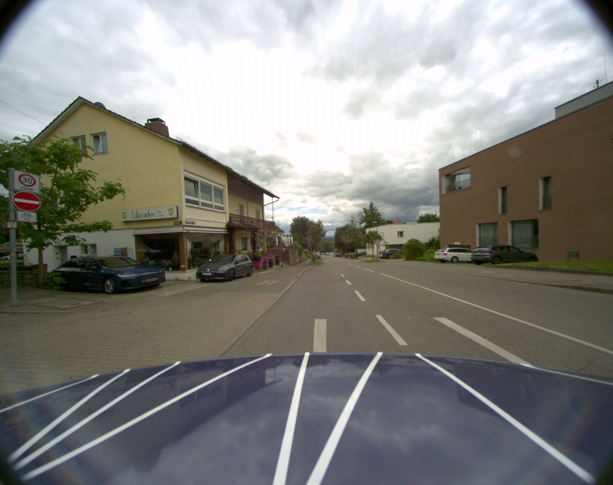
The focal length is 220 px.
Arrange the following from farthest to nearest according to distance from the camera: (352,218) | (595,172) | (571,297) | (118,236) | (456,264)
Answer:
1. (352,218)
2. (456,264)
3. (595,172)
4. (118,236)
5. (571,297)

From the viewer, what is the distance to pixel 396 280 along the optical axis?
36.4 feet

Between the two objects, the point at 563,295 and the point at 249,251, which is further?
the point at 249,251

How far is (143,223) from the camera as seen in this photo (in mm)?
11495

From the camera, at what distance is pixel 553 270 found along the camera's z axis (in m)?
10.8

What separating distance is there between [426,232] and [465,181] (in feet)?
89.5

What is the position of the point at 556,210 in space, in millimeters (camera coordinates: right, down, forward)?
(18700, -2581, 16183)

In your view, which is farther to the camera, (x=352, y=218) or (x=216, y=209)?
(x=352, y=218)

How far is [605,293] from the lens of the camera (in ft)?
21.9

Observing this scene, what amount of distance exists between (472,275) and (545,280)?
313cm

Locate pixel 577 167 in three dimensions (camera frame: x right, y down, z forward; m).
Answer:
(18.71, -5.34, 14.94)

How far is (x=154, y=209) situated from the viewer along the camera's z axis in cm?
1128

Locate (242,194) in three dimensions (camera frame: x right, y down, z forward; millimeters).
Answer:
(-6294, -4802, 20709)

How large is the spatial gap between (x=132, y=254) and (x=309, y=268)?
13.2 meters

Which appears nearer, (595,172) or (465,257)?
(595,172)

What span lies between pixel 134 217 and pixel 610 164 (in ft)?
93.3

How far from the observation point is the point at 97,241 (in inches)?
481

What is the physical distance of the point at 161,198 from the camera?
443 inches

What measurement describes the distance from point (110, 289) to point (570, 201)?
27603 mm

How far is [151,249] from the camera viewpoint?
15320mm

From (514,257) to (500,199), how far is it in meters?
7.57

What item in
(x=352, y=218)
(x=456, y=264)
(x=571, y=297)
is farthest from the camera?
(x=352, y=218)

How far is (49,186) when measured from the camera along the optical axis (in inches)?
304
